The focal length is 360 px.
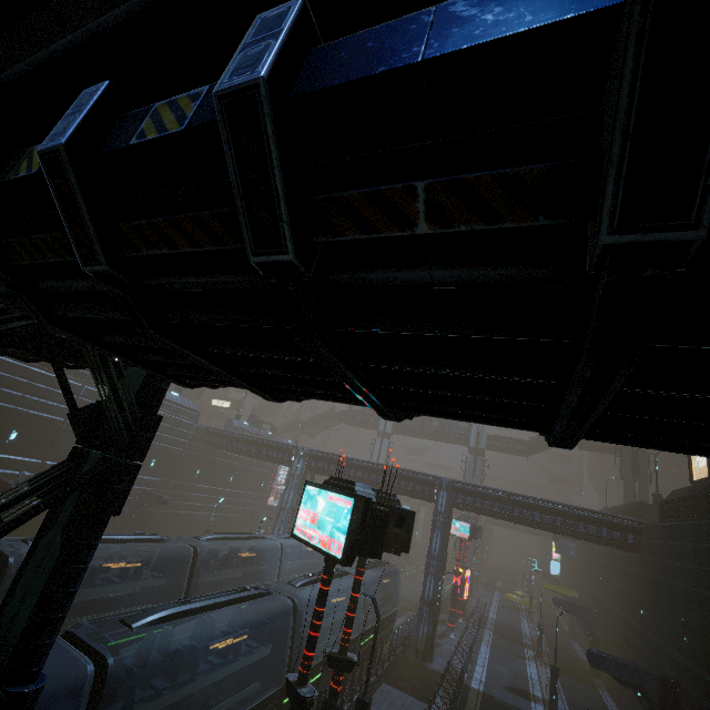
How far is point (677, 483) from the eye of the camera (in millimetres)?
61688

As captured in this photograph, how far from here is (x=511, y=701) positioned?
71.7 feet

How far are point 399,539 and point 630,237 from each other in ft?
38.6

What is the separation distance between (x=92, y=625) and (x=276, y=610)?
327 inches

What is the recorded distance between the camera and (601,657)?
58.7 ft

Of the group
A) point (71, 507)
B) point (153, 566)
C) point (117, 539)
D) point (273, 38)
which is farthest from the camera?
point (153, 566)

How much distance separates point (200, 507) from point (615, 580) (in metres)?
39.9

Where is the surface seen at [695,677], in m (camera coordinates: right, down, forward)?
(14.76, 13.99, 15.41)

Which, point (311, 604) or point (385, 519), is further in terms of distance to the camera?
point (311, 604)

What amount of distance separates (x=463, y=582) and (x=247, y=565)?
24833 millimetres

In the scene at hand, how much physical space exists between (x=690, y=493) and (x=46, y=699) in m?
26.3

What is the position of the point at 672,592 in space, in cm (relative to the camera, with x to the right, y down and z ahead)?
(1617, 1211, 1806)

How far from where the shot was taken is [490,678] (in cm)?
2441

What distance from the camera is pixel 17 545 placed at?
1001 inches

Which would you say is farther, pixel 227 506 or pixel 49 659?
pixel 227 506

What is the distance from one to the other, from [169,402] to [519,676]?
37587 mm

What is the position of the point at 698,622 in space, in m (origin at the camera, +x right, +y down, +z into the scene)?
(15.39, 12.01, 15.91)

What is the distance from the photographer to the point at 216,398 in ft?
244

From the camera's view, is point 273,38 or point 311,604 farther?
point 311,604

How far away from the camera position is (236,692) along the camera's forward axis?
496 inches

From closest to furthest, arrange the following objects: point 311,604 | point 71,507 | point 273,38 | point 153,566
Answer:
point 273,38, point 71,507, point 311,604, point 153,566

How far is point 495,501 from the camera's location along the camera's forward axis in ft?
88.4

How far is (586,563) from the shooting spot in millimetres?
38531
